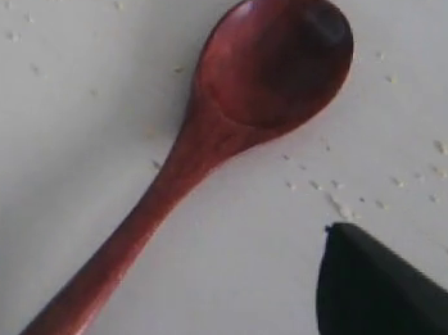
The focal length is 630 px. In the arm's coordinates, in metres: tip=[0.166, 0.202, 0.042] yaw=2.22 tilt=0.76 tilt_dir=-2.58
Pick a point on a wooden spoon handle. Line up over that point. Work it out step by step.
Wooden spoon handle: pixel (99, 280)
Going straight down, the gripper lands at: (119, 293)
Gap right in the image ~ -0.005 m
Gap up in the image ~ 0.003 m
Image right, in the arm's axes = (cos(yaw), sin(yaw)) = (cos(2.22), sin(2.22)) = (-0.605, 0.797)
Image up, in the arm's axes = (-sin(yaw), cos(yaw)) = (-0.797, -0.605)
Move = gap right * image right + gap up * image up = -0.005 * (-0.605, 0.797) + 0.003 * (-0.797, -0.605) = (0.001, -0.006) m
Target = tip + move = (0.166, 0.202) + (0.001, -0.006) = (0.167, 0.196) m
Distance to move = sqrt(0.001**2 + (-0.006)**2) = 0.006 m
Already lined up (within 0.02 m)? 0.006 < 0.02, so yes
